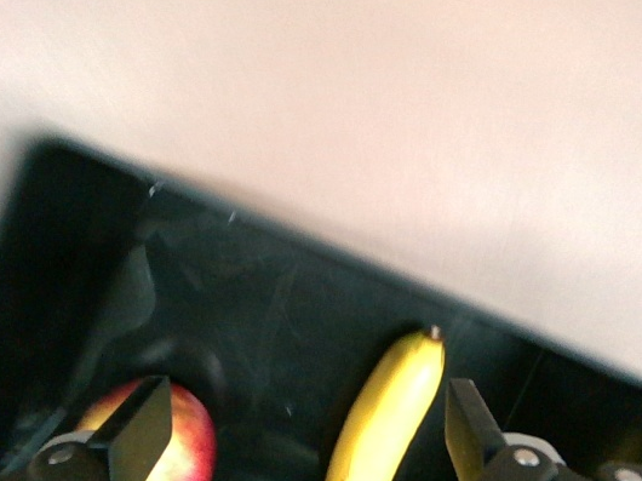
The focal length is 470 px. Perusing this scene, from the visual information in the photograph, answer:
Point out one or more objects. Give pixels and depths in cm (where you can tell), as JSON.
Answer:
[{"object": "apple", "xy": [171, 459]}, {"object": "banana", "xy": [385, 422], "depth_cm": 27.5}]

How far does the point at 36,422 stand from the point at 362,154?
26.1 cm

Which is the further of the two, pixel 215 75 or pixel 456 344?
pixel 456 344

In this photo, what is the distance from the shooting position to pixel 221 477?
318mm

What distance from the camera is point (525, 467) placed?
0.10 m

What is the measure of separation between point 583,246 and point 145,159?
0.29 metres

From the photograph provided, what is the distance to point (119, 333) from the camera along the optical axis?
0.977ft

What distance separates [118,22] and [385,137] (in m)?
0.17

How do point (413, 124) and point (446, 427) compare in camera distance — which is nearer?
point (446, 427)

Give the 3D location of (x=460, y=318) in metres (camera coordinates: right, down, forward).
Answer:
(0.094, 0.052, 0.313)

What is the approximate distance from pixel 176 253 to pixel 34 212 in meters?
0.08

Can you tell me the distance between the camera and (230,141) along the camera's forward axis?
286mm

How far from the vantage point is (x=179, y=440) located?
0.25 meters

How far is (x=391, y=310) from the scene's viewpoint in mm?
309

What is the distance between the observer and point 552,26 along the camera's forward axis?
289 millimetres

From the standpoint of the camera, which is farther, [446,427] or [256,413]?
[256,413]

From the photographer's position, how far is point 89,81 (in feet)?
0.90

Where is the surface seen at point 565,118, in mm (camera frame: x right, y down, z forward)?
(160, -80, 299)
